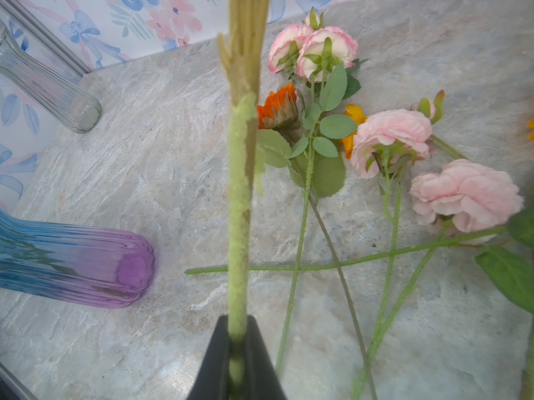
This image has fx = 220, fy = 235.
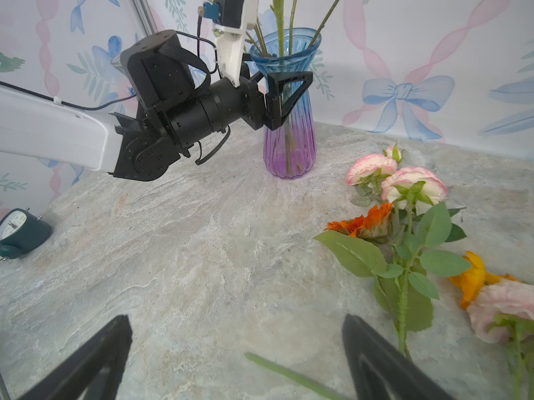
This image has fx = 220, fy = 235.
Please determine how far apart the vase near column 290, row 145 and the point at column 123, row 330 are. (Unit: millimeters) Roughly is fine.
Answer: about 385 millimeters
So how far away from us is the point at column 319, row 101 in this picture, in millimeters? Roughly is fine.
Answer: about 566 millimeters
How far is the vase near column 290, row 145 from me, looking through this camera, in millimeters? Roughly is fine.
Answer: about 422 millimeters
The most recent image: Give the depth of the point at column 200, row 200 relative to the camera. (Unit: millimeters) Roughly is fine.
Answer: about 459 millimeters
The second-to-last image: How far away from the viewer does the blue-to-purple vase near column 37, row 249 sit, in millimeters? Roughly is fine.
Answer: about 201 millimeters
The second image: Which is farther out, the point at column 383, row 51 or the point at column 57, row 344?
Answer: the point at column 383, row 51
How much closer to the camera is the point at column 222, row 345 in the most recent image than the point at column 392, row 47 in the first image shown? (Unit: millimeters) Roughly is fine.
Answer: 56 millimeters
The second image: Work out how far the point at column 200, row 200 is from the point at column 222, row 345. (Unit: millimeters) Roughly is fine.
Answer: about 257 millimeters
